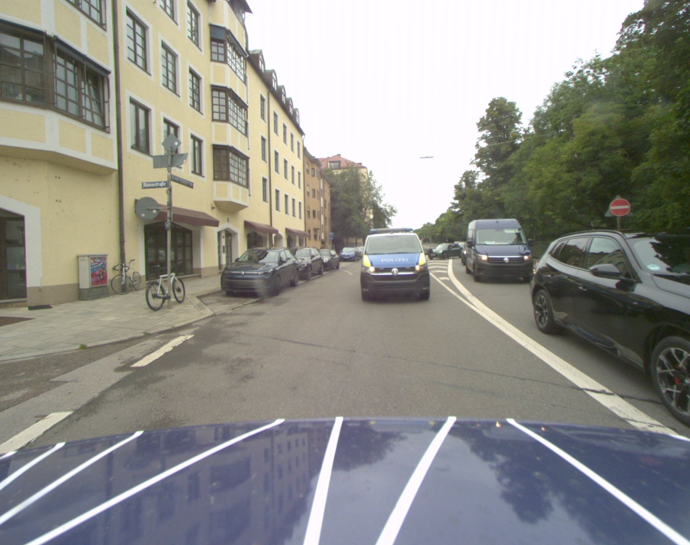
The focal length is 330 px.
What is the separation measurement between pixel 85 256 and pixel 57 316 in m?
2.34

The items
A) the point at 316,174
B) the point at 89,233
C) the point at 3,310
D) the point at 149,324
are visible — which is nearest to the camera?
the point at 149,324

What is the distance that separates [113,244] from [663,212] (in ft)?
78.2

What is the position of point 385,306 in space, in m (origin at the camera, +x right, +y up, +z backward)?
(1.10, -0.91, -9.20)

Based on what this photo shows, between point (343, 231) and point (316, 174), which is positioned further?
point (343, 231)

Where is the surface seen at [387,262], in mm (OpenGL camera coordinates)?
(1153, 280, -9150)

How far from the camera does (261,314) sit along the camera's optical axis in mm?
8898

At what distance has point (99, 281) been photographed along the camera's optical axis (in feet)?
32.5

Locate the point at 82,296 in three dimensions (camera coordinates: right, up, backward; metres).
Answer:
(-7.47, -0.66, -9.47)

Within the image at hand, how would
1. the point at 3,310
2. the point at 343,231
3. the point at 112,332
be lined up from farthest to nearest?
1. the point at 343,231
2. the point at 3,310
3. the point at 112,332

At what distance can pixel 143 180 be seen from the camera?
12131mm

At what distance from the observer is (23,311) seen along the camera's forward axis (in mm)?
8457

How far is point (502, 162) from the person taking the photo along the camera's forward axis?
43440 millimetres

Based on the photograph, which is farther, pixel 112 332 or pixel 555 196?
pixel 555 196

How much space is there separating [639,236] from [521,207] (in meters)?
10.5

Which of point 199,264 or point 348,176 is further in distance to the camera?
point 348,176

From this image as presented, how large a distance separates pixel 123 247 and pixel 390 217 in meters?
59.2

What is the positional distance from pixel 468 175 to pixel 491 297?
63854mm

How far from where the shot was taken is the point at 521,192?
29.0 meters

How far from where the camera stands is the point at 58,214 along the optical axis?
891 cm

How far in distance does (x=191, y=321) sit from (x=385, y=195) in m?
61.1

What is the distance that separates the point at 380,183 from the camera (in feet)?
215

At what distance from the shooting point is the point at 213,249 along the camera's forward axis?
17.4 metres
